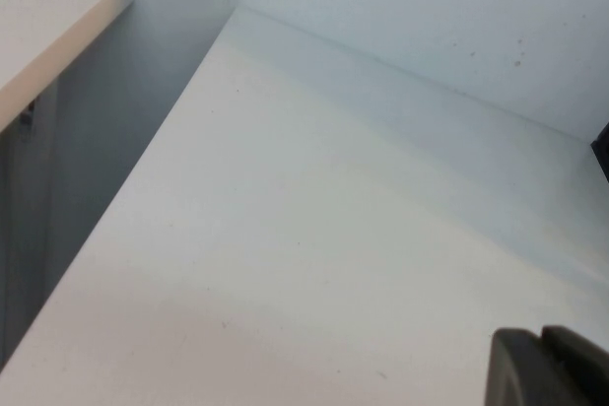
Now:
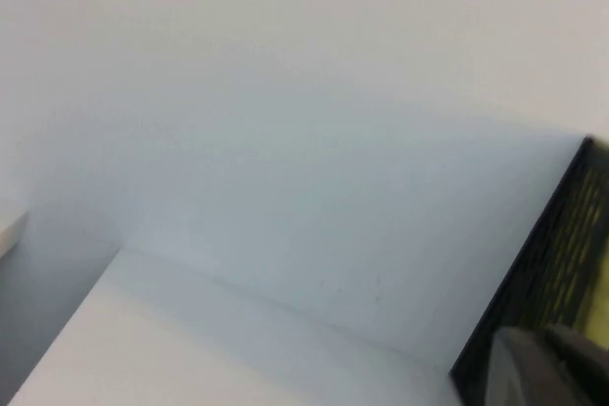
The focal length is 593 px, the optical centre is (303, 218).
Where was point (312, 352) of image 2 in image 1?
[442, 116]
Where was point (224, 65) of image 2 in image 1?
out of view
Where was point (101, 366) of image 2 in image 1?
[230, 116]
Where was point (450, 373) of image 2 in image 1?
[593, 144]
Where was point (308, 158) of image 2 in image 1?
out of view
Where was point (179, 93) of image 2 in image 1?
out of view
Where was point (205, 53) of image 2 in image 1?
out of view
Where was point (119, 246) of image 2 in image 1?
[235, 3]
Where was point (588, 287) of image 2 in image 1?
out of view
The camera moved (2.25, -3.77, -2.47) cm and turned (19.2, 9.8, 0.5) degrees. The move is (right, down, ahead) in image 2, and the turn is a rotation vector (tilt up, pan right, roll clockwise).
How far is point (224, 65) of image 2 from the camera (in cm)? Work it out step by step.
Same point in image 1: out of view, so can't triangulate
Depth: about 55.2 cm
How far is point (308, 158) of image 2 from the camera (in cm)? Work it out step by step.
Same point in image 1: out of view, so can't triangulate
Depth: about 58.3 cm
